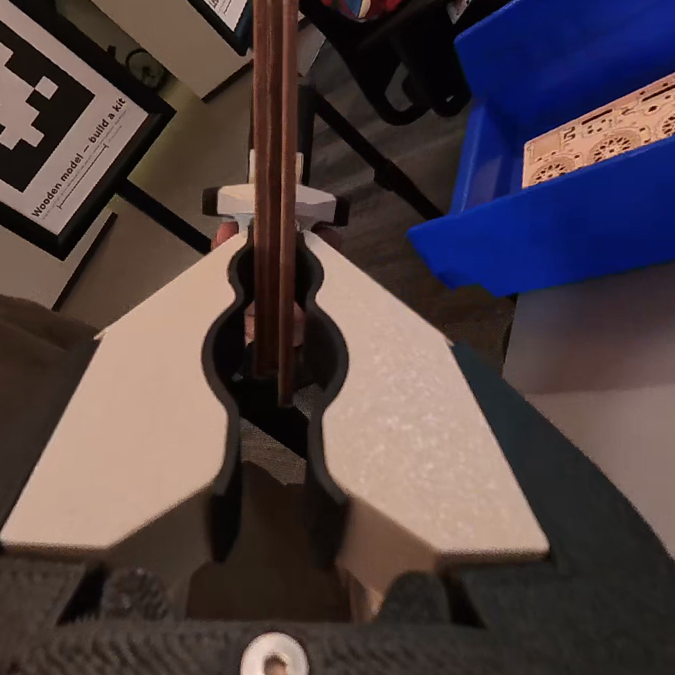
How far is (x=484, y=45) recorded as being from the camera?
1.476 feet

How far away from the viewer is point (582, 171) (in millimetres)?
289

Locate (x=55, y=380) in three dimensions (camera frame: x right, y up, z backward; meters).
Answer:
(-0.044, -0.006, -0.083)

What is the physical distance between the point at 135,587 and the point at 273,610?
1.277ft

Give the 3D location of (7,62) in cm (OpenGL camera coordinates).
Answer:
(-37.2, 30.9, -56.2)

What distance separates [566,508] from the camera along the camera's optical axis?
7.4 cm

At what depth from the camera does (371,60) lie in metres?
1.098

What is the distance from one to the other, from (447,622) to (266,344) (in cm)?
7.9

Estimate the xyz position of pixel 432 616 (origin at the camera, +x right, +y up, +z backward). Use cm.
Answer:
(0.9, -2.8, -6.2)

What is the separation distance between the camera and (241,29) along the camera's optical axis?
0.662 m

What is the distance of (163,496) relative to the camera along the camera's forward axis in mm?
69

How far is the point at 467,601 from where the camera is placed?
0.214 ft

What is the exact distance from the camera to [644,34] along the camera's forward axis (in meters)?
0.415

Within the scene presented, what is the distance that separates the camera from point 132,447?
0.075m

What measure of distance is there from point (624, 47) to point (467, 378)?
44.6cm
